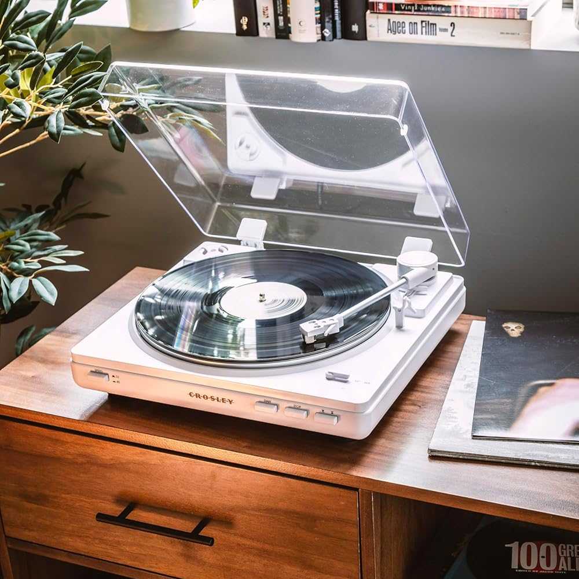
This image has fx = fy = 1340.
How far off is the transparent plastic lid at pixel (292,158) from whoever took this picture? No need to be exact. 164 cm
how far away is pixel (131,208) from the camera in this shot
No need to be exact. 208 cm
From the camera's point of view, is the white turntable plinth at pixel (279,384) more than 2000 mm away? Nope
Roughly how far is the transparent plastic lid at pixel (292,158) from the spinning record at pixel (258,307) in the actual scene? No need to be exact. 19 cm
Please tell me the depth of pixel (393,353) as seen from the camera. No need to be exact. 150 cm
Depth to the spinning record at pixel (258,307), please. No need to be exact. 160 cm
